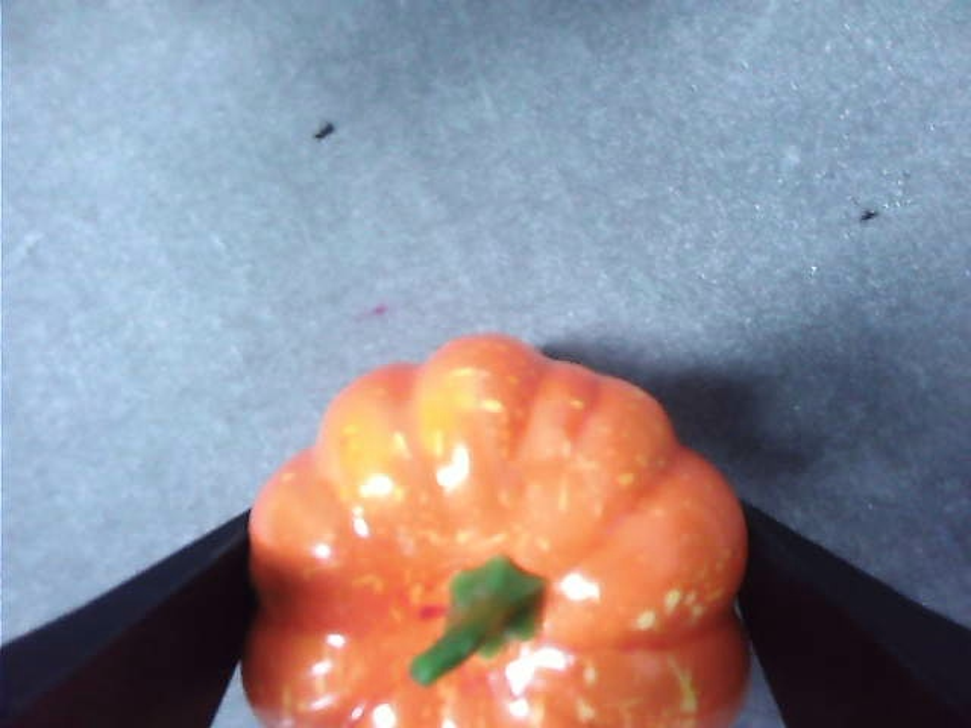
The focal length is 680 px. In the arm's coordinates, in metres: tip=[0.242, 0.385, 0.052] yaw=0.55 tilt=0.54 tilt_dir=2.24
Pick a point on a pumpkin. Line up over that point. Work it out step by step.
Pumpkin: at (501, 440)
Where the gripper would land: (503, 526)
Error right in the image ~ 0.000 m
Error up in the image ~ 0.014 m
Image right, in the arm's axes = (cos(yaw), sin(yaw)) = (cos(0.55), sin(0.55)) = (0.853, 0.523)
Image up, in the arm's axes = (-sin(yaw), cos(yaw)) = (-0.523, 0.853)
Move = error right * image right + error up * image up = 0.000 * (0.853, 0.523) + 0.014 * (-0.523, 0.853) = (-0.007, 0.012) m
Goal = tip + move = (0.242, 0.385) + (-0.007, 0.012) = (0.235, 0.397) m
Length of the move = sqrt((-0.007)**2 + 0.012**2) = 0.014 m
Lined up before moving (within 0.02 m)? 0.014 < 0.02, so yes
